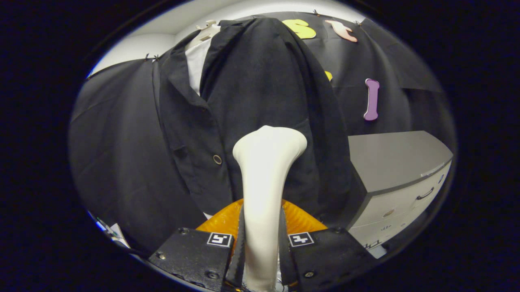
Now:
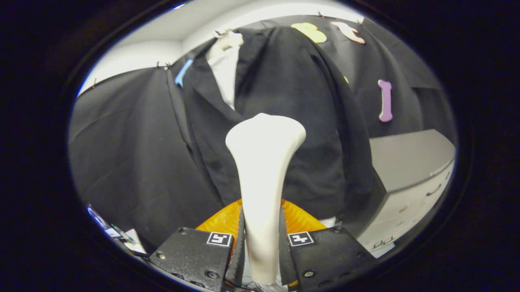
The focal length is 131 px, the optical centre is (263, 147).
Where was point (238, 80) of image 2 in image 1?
[206, 67]
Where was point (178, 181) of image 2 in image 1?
[154, 174]
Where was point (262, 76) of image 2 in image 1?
[230, 62]
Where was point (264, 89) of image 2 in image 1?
[230, 75]
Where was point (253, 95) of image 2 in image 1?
[219, 82]
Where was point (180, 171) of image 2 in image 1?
[157, 163]
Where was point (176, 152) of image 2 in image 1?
[153, 144]
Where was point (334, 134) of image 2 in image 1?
[304, 124]
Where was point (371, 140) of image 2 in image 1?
[351, 138]
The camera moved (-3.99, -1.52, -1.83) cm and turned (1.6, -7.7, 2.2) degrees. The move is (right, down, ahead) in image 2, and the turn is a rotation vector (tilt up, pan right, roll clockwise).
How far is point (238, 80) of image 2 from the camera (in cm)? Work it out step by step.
Match in image 1: (206, 67)
Lens distortion: too large to triangulate
Estimated depth ≈ 22.0 cm
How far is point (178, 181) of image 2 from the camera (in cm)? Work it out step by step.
Match in image 1: (154, 174)
Lens distortion: too large to triangulate
Estimated depth ≈ 67.1 cm
